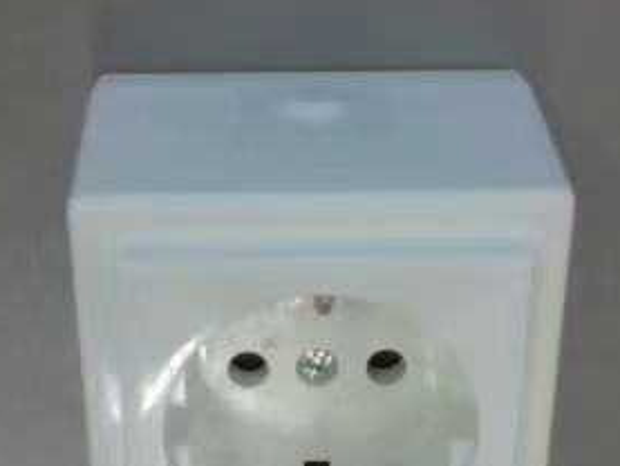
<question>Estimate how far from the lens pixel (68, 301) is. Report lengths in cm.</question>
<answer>That's 21.7 centimeters.</answer>
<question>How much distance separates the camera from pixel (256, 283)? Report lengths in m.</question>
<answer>I'd estimate 0.161 meters.</answer>
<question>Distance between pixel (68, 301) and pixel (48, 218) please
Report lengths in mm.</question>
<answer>Estimated: 15 millimeters.</answer>
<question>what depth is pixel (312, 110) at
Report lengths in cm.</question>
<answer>Close to 18.7 centimeters.</answer>
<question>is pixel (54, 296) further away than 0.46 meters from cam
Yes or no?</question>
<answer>No.</answer>
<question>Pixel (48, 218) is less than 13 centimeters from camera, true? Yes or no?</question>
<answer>No.</answer>
